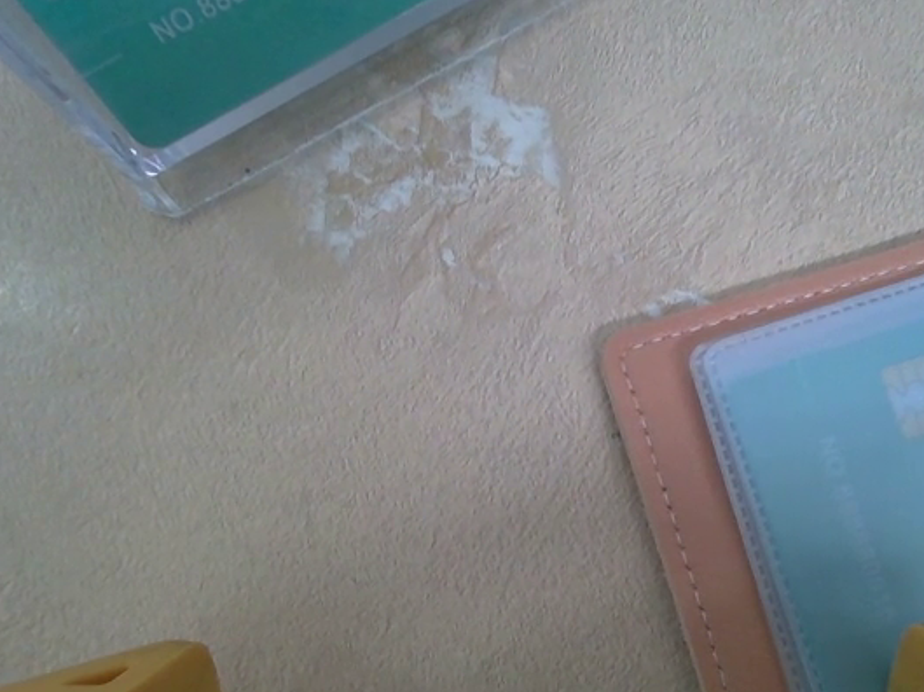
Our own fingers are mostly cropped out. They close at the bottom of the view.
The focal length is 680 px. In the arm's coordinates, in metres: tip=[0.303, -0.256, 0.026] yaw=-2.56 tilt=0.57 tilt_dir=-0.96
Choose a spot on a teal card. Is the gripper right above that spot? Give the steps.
Teal card: pixel (170, 63)
Where the gripper would land: (548, 645)
Gap right in the picture ≈ -0.053 m
Gap up in the picture ≈ 0.083 m
Picture right, in the arm's axes = (cos(yaw), sin(yaw)) = (cos(-2.56), sin(-2.56)) = (-0.836, -0.549)
Picture up, in the arm's axes = (-sin(yaw), cos(yaw)) = (0.549, -0.836)
Move = gap right * picture right + gap up * picture up = -0.053 * (-0.836, -0.549) + 0.083 * (0.549, -0.836) = (0.090, -0.040) m
Target = tip + move = (0.303, -0.256) + (0.090, -0.040) = (0.393, -0.296) m
Distance to move = sqrt(0.090^2 + (-0.040)^2) = 0.098 m
Lined up (within 0.02 m)? 0.098 >= 0.02, so no
